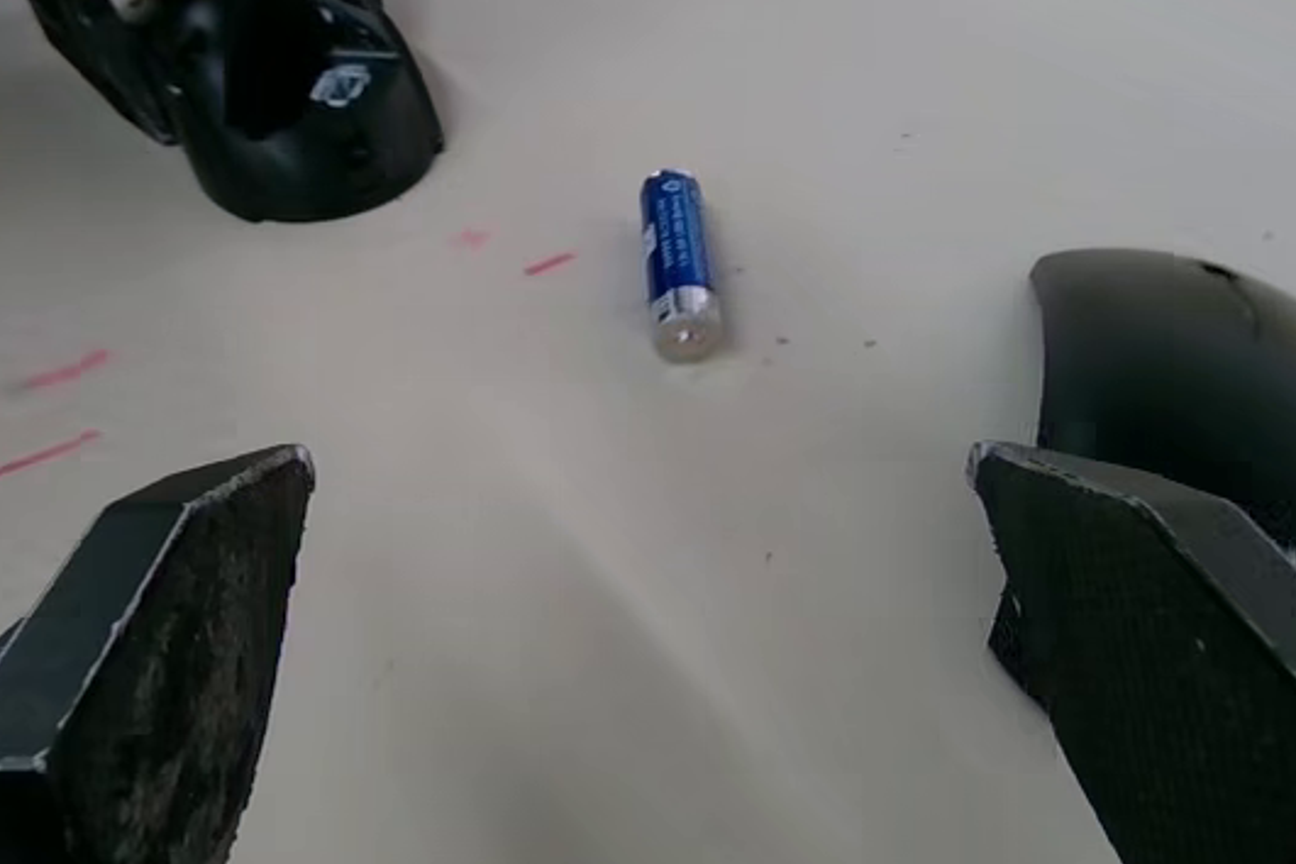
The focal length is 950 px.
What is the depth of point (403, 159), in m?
0.22
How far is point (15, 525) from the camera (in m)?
0.16
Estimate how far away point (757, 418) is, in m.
0.17
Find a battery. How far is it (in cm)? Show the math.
Pixel: (682, 294)
Edges: (649, 270), (709, 261)
Size in pixels = √((709 - 649)² + (270 - 261)²) = 61 px
True size ≈ 1.2 cm
Depth = focal length × true size / size in pixels = 950 × 1.2 / 61 = 18.7 cm
